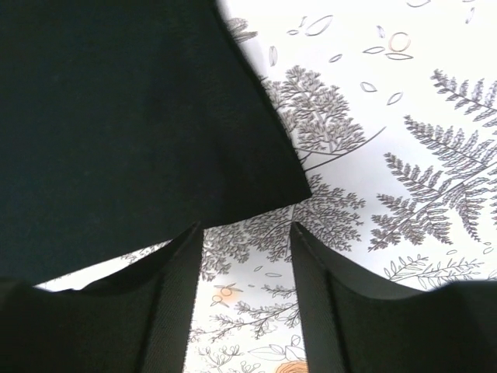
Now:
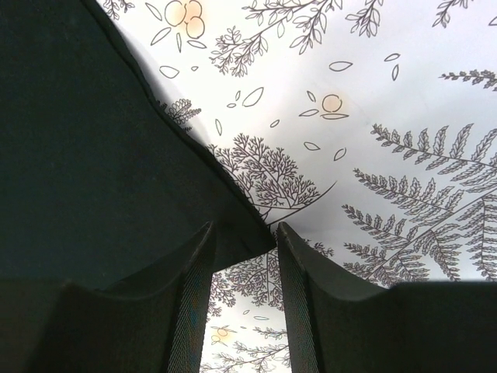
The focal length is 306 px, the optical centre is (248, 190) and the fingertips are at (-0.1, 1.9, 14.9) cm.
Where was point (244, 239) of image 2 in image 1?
[280, 186]
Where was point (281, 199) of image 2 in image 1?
[324, 143]
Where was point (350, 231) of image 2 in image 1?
[386, 182]
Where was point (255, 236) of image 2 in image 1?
[291, 183]
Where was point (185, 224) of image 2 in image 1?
[214, 164]
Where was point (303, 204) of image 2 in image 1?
[345, 150]
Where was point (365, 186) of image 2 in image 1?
[411, 134]
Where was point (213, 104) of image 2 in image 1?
[273, 28]
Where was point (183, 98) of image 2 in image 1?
[239, 17]
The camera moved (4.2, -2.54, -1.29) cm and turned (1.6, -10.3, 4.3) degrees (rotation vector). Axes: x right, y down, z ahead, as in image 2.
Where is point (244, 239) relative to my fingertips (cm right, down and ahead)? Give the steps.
Match in image 1: (280, 186)
Lens distortion: small
Without the rotation = (280, 186) rotated by (-1.6, 10.3, -4.3) degrees = (337, 190)
Shift in x = 337 - 244 = 93 px
Pixels from centre = 337 - 248 = 89 px
Depth = (focal length * move right - pixels from centre * move ahead) / shift = (306 * 4.2 - 89 * (-1.29)) / 93 = (1285.2 - (-114.81)) / 93 = 1400.01 / 93 = 15.1 cm
Right of the camera = (x - centre x) * depth / focal length = (244 - 248) * 15.1 / 306 = -0.2 cm
Down from the camera = (y - centre y) * depth / focal length = (239 - 190) * 15.1 / 306 = 2.4 cm
From the fingertips = (right, down, depth) - fingertips = (-0.2, 2.4, 15.1) - (-0.1, 1.9, 14.9) = (-0.1, 0.5, 0.2) cm
Is that point where the fingertips would close? yes
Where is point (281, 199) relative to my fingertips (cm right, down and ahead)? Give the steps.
Match in image 1: (324, 143)
Lens distortion: small
Without the rotation = (324, 143) rotated by (-1.6, 10.3, -4.3) degrees = (382, 141)
Shift in x = 382 - 281 = 101 px
Pixels from centre = 382 - 248 = 134 px
Depth = (focal length * move right - pixels from centre * move ahead) / shift = (306 * 4.2 - 134 * (-1.29)) / 101 = (1285.2 - (-172.86)) / 101 = 1458.06 / 101 = 14.4 cm
Right of the camera = (x - centre x) * depth / focal length = (281 - 248) * 14.4 / 306 = 1.6 cm
Down from the camera = (y - centre y) * depth / focal length = (199 - 190) * 14.4 / 306 = 0.4 cm
From the fingertips = (right, down, depth) - fingertips = (1.6, 0.4, 14.4) - (-0.1, 1.9, 14.9) = (1.7, -1.5, -0.5) cm
Is that point where the fingertips would close? maybe
